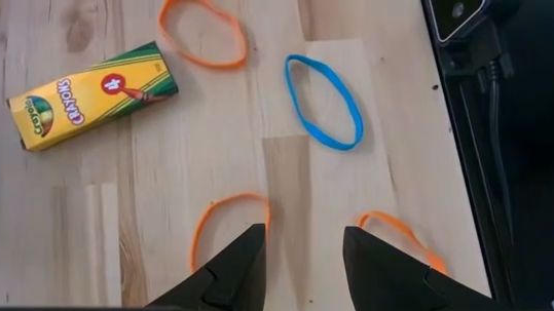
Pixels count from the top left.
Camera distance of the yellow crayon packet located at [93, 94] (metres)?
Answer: Seen from the camera, the yellow crayon packet located at [93, 94] lies at a depth of 0.206 metres.
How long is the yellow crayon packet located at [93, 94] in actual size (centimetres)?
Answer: End to end, the yellow crayon packet located at [93, 94] spans about 9.7 centimetres.
